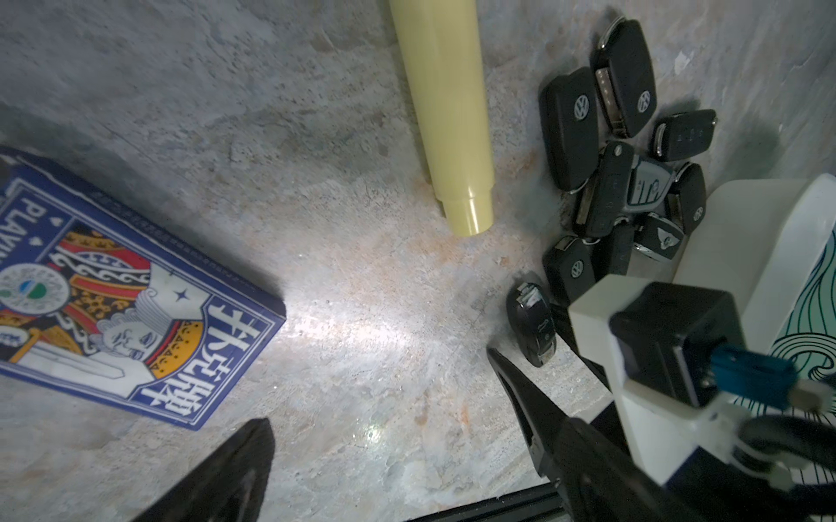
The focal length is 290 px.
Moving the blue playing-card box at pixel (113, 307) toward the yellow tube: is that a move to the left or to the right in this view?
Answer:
Right.
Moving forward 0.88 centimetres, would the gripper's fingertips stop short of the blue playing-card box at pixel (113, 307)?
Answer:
Yep.
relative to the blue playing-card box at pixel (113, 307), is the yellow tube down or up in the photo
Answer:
Up.
